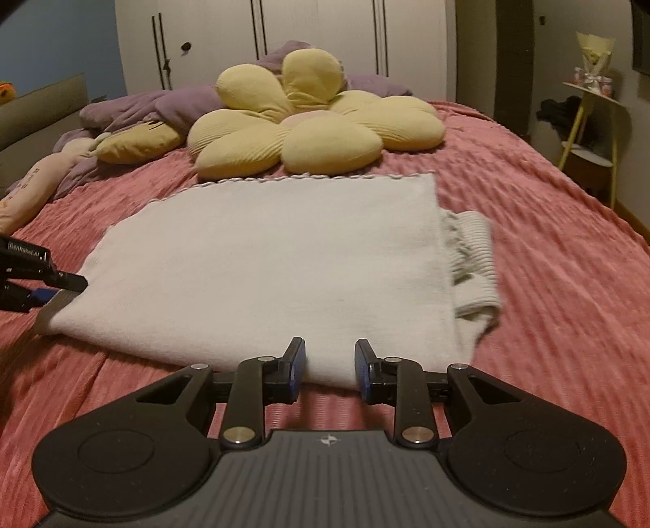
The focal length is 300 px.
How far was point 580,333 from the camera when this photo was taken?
0.537ft

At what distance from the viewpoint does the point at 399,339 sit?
178 mm

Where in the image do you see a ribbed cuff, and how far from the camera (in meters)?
[475,260], 0.220 meters

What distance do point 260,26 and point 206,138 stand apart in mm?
1731

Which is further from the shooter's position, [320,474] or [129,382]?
[129,382]

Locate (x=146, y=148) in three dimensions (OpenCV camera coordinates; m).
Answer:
(-0.488, -0.340, 0.656)

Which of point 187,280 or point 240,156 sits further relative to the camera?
point 240,156

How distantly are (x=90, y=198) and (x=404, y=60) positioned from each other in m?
1.954

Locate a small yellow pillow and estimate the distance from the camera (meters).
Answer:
(137, 142), 0.642 meters

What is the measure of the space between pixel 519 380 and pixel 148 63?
276.3 cm

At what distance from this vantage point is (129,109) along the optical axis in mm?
814

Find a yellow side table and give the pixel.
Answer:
[588,154]

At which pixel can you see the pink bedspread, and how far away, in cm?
(548, 243), 25.6 cm

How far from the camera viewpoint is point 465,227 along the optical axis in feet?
0.785

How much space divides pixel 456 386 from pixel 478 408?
1.4cm

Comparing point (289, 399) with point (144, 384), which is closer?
point (289, 399)

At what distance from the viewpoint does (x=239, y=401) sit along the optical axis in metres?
0.070

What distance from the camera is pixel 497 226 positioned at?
27.7cm

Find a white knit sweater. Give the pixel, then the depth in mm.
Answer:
(284, 252), 259 mm

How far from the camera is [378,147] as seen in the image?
16.32 inches

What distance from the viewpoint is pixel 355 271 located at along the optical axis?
0.758 feet

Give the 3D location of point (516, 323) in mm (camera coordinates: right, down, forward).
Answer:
(135, 35, 185)

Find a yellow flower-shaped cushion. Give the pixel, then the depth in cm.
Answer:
(308, 121), 46.5 cm
